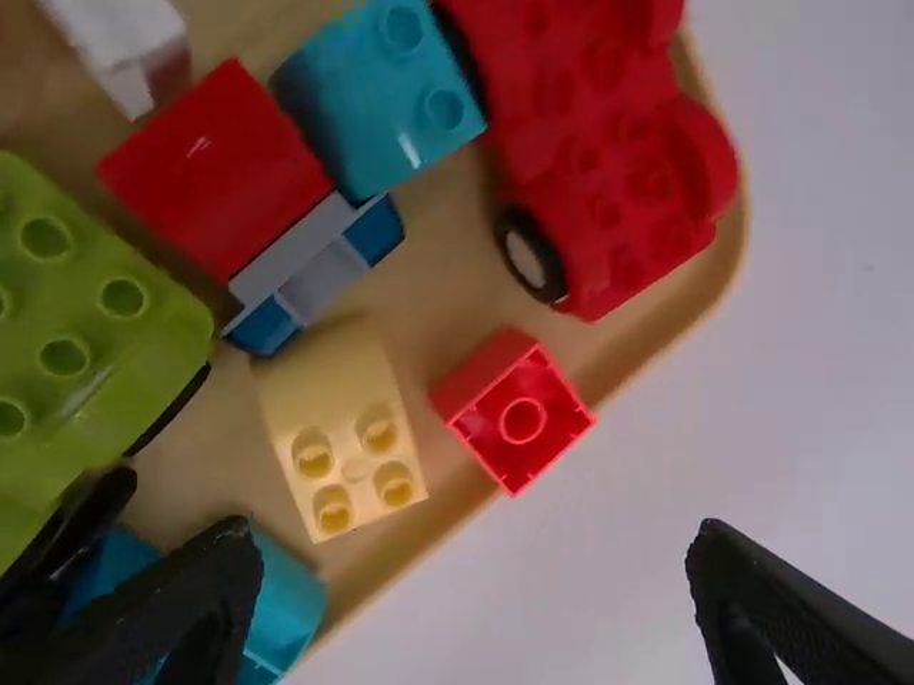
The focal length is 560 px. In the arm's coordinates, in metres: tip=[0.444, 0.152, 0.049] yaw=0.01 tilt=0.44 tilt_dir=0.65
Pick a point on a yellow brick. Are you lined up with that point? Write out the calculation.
Yellow brick: at (343, 427)
Going straight down, the gripper lands at: (402, 449)
Offset right in the image ~ -0.015 m
Offset up in the image ~ 0.007 m
Image right, in the arm's axes = (cos(yaw), sin(yaw)) = (cos(0.01), sin(0.01)) = (1.000, 0.010)
Image up, in the arm's axes = (-sin(yaw), cos(yaw)) = (-0.010, 1.000)
Move = offset right * image right + offset up * image up = -0.015 * (1.000, 0.010) + 0.007 * (-0.010, 1.000) = (-0.015, 0.007) m
Target = tip + move = (0.444, 0.152) + (-0.015, 0.007) = (0.429, 0.159) m
Length of the move = sqrt((-0.015)**2 + 0.007**2) = 0.017 m
Lined up (within 0.02 m)? 0.017 < 0.02, so yes
